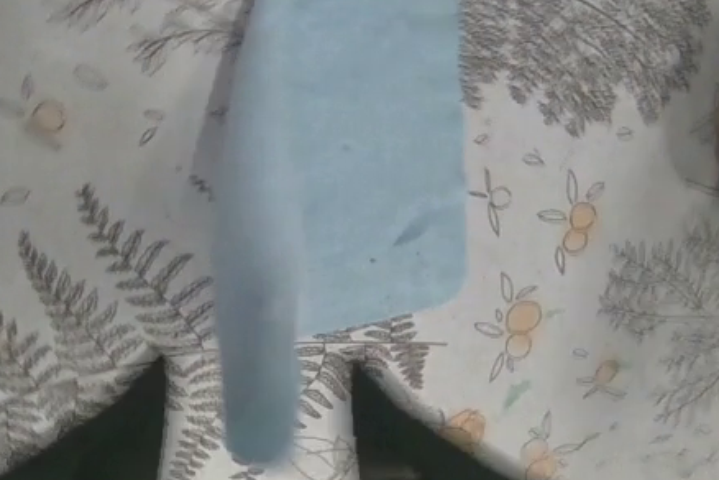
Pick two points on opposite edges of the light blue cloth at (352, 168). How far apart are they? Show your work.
Real size ≈ 7.2 cm
Edges: (217, 168), (462, 168)
Size in the image = 462 − 217 = 245 px
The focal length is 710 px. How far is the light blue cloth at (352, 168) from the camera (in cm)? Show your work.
Distance from the camera = focal length × real size ÷ size in the image = 710 × 7.2 ÷ 245 = 20.9 cm
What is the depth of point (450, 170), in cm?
20.6
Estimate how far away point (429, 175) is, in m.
0.204
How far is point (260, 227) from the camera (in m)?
0.195
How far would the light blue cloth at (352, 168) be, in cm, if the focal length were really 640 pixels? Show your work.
Distance from the camera = focal length × real size ÷ size in the image = 640 × 7.2 ÷ 245 = 18.8 cm
